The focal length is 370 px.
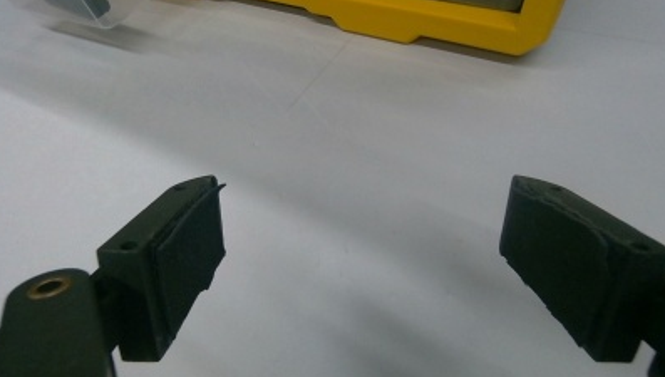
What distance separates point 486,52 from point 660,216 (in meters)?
0.127

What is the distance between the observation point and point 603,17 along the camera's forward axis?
9.14 inches

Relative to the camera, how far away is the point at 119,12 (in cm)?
24.7

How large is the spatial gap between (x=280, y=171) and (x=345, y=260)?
5.9 cm

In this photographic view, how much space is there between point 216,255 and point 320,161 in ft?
0.326

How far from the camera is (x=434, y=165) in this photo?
178 mm

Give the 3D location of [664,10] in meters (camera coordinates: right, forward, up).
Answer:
(0.210, 0.229, 0.112)

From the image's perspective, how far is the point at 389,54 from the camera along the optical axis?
0.233 metres

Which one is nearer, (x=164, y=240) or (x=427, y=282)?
(x=164, y=240)

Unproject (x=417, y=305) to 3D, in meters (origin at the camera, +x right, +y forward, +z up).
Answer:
(0.033, 0.140, -0.045)

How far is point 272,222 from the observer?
168 millimetres

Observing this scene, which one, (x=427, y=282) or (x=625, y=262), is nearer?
(x=625, y=262)

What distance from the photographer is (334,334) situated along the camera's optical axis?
137mm

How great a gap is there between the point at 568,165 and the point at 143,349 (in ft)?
0.602

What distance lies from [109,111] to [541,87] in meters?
0.260

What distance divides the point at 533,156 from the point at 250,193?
0.455 ft

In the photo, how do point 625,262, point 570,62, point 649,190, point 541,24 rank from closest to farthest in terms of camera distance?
1. point 625,262
2. point 649,190
3. point 541,24
4. point 570,62

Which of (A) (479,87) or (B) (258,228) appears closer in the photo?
(B) (258,228)

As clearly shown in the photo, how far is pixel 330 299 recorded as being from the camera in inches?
5.68

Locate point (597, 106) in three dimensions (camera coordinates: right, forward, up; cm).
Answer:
(13.9, 18.9, 4.3)

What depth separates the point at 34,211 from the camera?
7.35 inches

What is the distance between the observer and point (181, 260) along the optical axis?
77 millimetres

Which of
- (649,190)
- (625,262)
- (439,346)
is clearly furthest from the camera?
(649,190)
